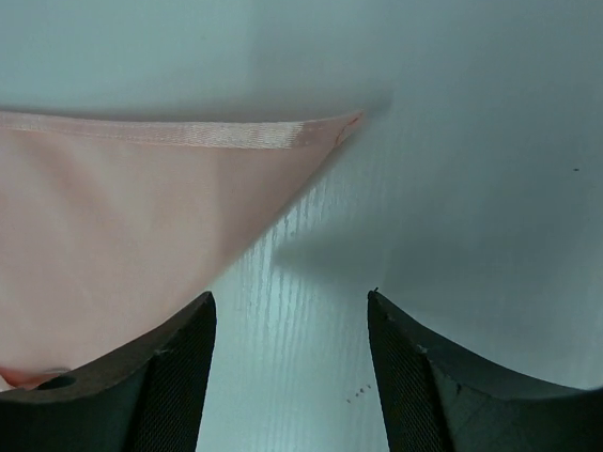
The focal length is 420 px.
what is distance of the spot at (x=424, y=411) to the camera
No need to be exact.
8 centimetres.
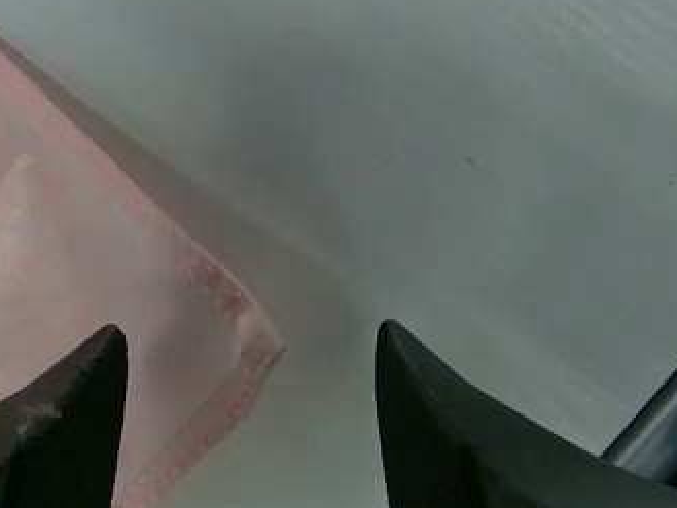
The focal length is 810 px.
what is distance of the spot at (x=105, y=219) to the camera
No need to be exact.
15 centimetres.
